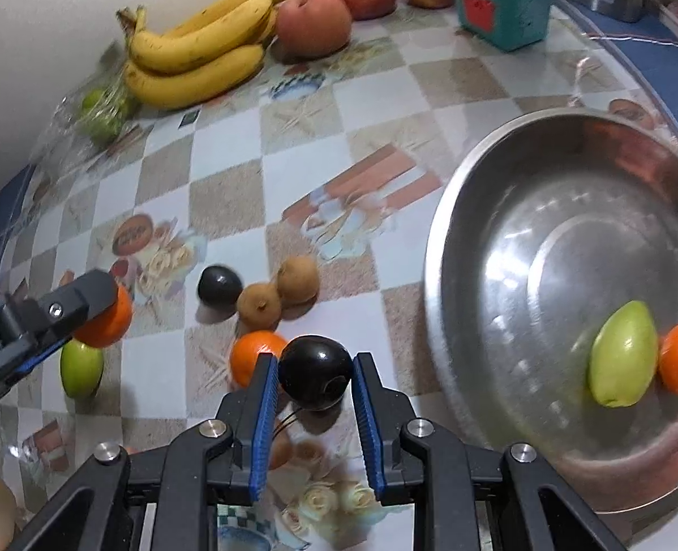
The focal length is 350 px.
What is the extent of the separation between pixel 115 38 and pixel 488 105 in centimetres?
46.9

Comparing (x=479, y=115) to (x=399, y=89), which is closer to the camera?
(x=479, y=115)

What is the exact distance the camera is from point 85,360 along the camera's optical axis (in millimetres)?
203

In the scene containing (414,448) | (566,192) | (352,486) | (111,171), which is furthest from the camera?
(111,171)

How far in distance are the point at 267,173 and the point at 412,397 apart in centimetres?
18.2

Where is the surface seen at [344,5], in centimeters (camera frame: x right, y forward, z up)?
(1.1, 25.0, 24.9)

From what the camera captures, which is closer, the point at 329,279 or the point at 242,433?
the point at 242,433

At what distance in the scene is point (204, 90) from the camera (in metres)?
0.290

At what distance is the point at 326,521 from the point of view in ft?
0.506

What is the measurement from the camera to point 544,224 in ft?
0.599

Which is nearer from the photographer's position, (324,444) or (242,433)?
(242,433)

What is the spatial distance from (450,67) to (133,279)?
316 millimetres

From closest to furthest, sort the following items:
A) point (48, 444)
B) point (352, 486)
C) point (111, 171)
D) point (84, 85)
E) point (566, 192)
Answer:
1. point (352, 486)
2. point (566, 192)
3. point (48, 444)
4. point (111, 171)
5. point (84, 85)

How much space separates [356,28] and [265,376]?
0.349 meters

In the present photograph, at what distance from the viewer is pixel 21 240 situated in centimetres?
32.8

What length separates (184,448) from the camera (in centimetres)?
6.8

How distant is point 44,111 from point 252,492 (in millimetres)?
645

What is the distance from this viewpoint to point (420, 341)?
0.591 feet

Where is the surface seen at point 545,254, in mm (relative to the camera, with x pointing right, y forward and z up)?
(122, 177, 12)

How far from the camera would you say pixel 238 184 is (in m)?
0.249

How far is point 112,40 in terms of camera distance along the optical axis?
31.9cm

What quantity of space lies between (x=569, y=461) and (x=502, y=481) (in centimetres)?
11.4

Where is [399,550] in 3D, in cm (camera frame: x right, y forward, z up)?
(3.6, 13.9, -14.5)
